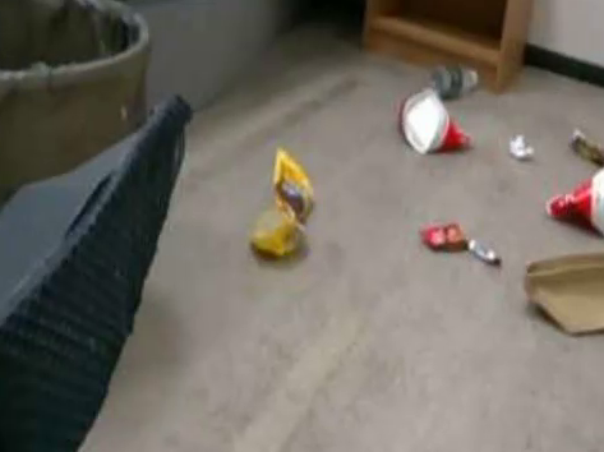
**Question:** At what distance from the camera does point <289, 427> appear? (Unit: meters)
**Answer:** 0.640 meters.

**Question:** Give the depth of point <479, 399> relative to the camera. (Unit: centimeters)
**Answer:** 68.2 centimeters.

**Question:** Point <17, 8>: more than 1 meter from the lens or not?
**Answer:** No.

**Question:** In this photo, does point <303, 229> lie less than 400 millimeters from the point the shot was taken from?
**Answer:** No.

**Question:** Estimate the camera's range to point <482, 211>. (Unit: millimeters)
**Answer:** 1017 millimeters.

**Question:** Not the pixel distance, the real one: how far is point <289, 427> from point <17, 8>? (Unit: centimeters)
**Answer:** 43.3 centimeters.

